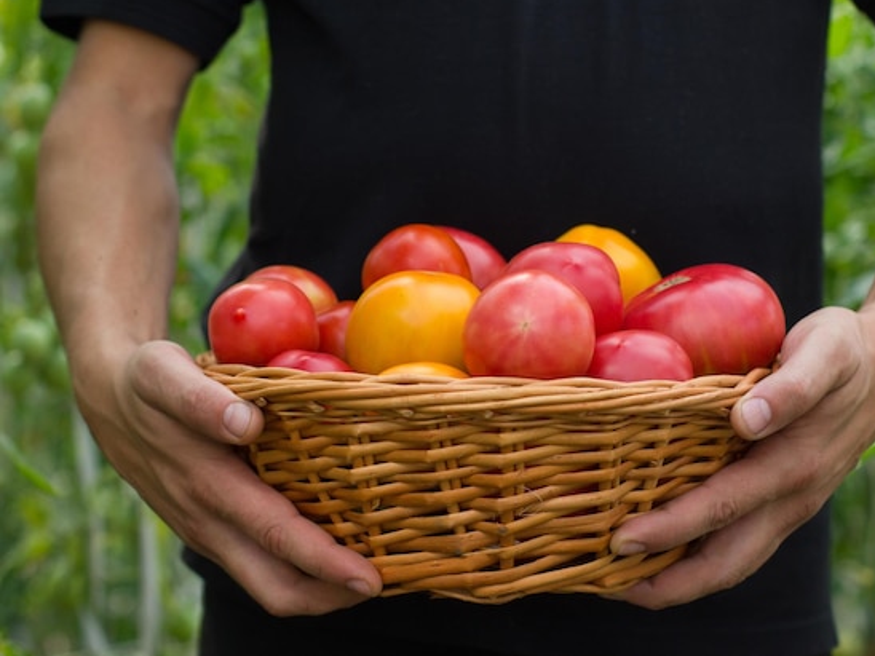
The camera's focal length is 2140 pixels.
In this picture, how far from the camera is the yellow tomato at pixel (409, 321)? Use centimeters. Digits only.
117.9
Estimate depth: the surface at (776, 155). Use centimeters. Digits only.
134.5
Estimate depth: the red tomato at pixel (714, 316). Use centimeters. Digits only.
118.5
